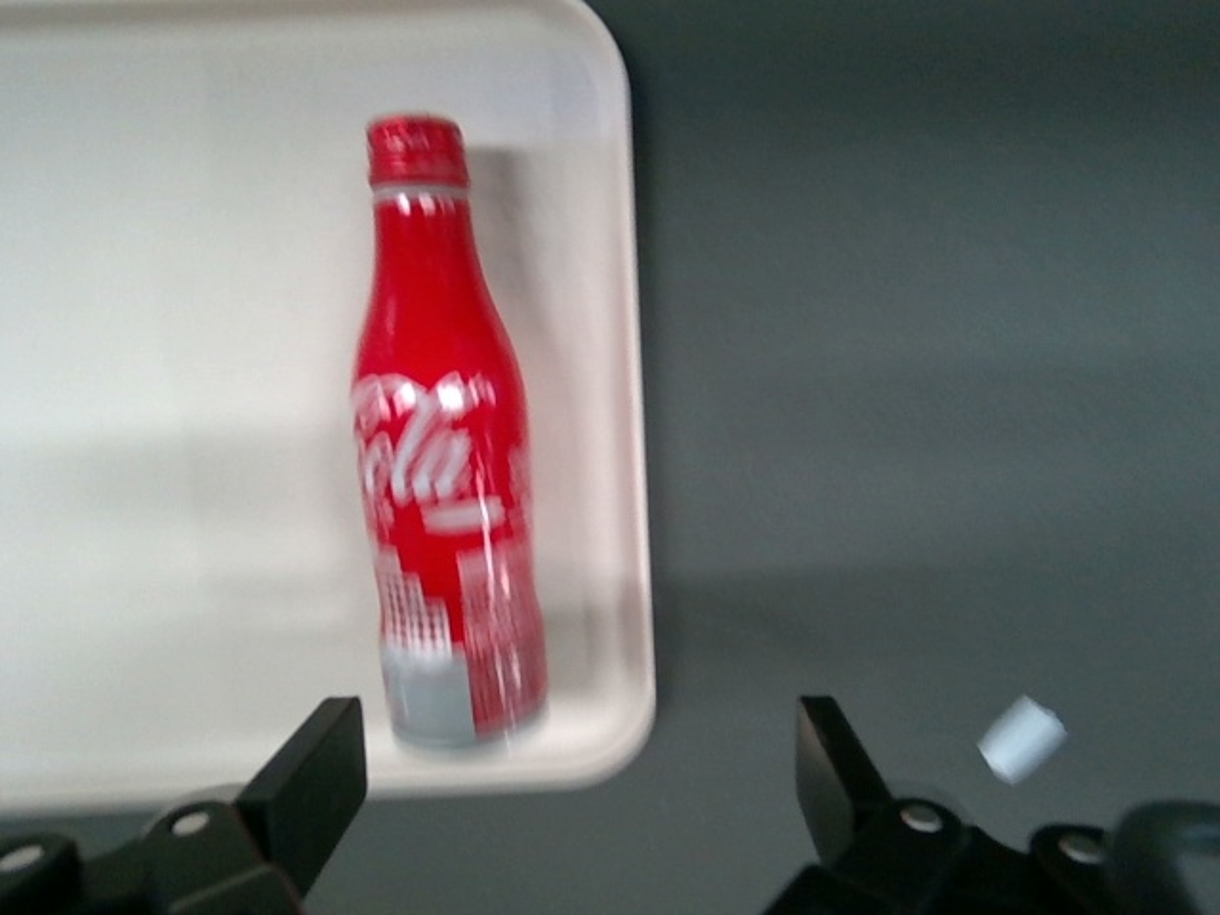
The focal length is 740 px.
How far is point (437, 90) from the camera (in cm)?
23.7
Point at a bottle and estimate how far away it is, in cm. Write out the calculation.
Position in the image: (439, 391)
Edges: (409, 115), (472, 743)
Span in pixels = √((472 - 409)² + (743 - 115)²) = 631 px
Actual span ≈ 18.4 cm
Depth = focal length × actual span / span in pixels = 740 × 18.4 / 631 = 21.6 cm
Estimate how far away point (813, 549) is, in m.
0.271
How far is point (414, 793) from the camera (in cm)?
28.5
